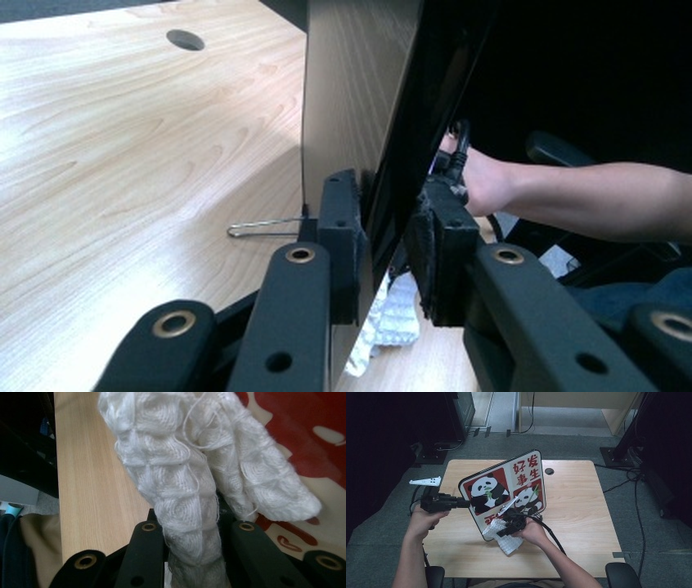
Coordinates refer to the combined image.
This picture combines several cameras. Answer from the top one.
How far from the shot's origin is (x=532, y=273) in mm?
67

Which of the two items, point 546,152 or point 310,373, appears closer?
point 310,373

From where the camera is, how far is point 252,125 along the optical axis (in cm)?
43.4

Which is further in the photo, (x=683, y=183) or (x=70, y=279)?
(x=683, y=183)

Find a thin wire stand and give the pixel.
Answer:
[266, 225]

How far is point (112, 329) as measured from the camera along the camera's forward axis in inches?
9.31

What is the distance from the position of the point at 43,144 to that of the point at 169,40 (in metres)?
0.240

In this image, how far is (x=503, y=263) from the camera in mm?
70

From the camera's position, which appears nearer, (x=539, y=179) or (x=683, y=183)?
(x=539, y=179)

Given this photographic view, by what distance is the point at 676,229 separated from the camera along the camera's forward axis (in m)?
0.379

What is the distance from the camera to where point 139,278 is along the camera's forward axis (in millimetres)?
264

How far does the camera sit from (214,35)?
52.7 centimetres

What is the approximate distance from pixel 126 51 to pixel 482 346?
1.629 ft

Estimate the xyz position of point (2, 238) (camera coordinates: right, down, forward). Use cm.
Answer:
(-23.7, 2.9, 24.3)

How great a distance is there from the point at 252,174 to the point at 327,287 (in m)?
0.334

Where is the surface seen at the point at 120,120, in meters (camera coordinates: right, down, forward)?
(-0.225, -0.076, 0.350)

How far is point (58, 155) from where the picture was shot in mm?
298

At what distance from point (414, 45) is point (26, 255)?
300 mm
